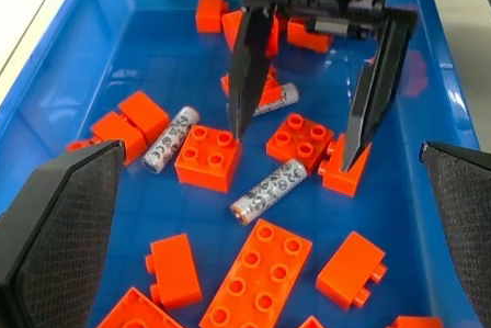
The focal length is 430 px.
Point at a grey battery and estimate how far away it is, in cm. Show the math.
Position in the image: (288, 176)
Opposite edges: (236, 217), (303, 165)
Apparent size = √((303 − 236)² + (217 − 165)²) = 85 px
Real size ≈ 4.6 cm
Depth = focal length × real size / apparent size = 430 × 4.6 / 85 = 23.3 cm
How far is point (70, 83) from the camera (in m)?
0.26
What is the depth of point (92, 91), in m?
0.29
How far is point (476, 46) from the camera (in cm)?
30.7
